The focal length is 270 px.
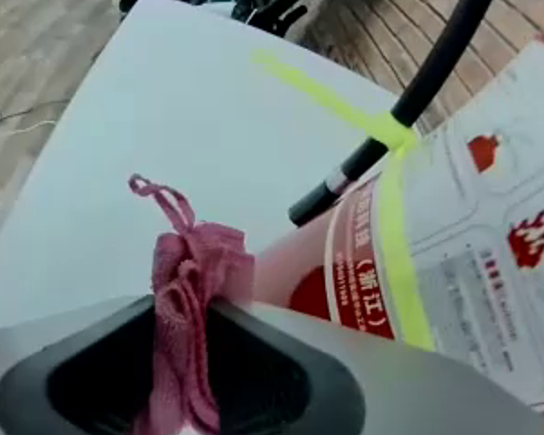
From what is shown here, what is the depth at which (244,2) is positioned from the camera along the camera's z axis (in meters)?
0.67

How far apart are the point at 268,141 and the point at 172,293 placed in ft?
0.79

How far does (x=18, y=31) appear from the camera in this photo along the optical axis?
2.695 ft

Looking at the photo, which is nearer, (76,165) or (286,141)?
(76,165)

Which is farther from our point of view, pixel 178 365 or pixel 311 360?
pixel 178 365

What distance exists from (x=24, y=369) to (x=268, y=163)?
27.2 centimetres

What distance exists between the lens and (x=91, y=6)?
1148 millimetres

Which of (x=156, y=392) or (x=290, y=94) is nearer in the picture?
(x=156, y=392)

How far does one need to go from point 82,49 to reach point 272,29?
41.31 inches

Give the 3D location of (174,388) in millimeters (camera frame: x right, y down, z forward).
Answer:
(-34, 69, 98)

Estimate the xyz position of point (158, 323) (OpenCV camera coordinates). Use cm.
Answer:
(-4.1, 4.2, 9.8)

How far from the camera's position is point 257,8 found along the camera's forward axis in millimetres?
683

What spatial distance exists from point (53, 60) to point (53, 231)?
4.527ft

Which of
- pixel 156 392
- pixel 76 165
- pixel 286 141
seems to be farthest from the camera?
pixel 286 141

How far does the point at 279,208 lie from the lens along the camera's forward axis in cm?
27.6

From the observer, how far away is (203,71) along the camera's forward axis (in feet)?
1.00

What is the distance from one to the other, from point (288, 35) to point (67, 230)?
4.714 feet

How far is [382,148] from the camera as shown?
0.15m

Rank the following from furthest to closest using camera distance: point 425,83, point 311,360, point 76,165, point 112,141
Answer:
point 112,141 → point 76,165 → point 425,83 → point 311,360

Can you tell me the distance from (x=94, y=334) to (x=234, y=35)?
457 mm

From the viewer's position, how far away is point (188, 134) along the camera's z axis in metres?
0.25

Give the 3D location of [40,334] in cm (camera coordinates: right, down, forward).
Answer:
(-6.2, 3.7, 5.9)

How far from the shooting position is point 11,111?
0.72 metres
